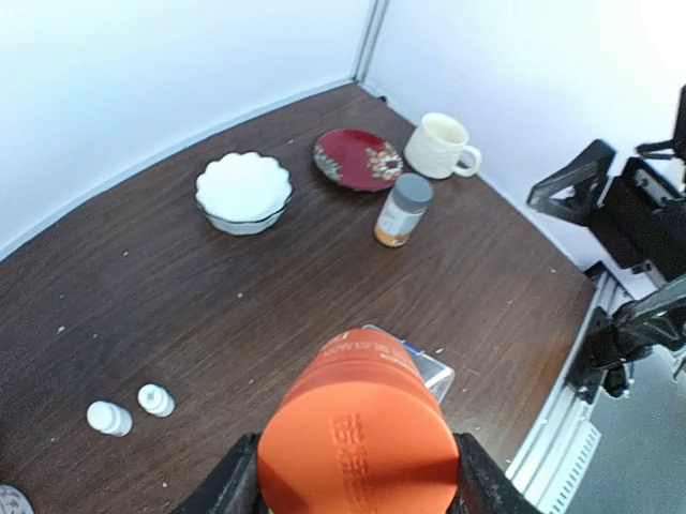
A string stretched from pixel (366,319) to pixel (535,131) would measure 49.3 cm.
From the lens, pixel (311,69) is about 68.9 cm away.
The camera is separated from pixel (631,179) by 19.7 cm.
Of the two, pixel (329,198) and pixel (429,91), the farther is pixel (429,91).
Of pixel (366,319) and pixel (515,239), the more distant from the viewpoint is pixel (515,239).
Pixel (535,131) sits 60.6 cm from the camera.
